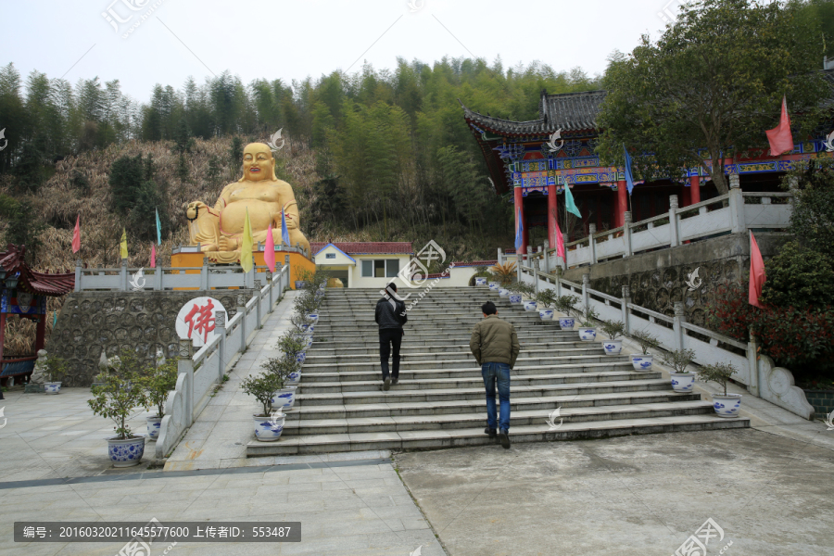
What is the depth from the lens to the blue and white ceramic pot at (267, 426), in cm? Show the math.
Opposite edges: (253, 415), (286, 415)
True size parallel to the image plane ≈ 30.9 cm
Apparent size = 286 − 253 = 33 px
Focal length ≈ 530 px
Depth = focal length × true size ÷ apparent size = 530 × 30.9 ÷ 33 = 496.3 cm
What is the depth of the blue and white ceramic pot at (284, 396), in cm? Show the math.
Opposite edges: (272, 398), (295, 398)
True size parallel to the image plane ≈ 24.6 cm
Apparent size = 295 − 272 = 23 px
Depth = focal length × true size ÷ apparent size = 530 × 24.6 ÷ 23 = 566.9 cm
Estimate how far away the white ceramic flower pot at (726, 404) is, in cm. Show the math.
Opposite edges: (711, 396), (741, 396)
True size parallel to the image plane ≈ 33.1 cm
Apparent size = 741 − 711 = 30 px
Depth = focal length × true size ÷ apparent size = 530 × 33.1 ÷ 30 = 584.8 cm
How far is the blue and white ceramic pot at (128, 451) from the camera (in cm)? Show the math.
Opposite edges: (108, 450), (143, 450)
True size parallel to the image plane ≈ 32.4 cm
Apparent size = 143 − 108 = 35 px
Depth = focal length × true size ÷ apparent size = 530 × 32.4 ÷ 35 = 490.6 cm
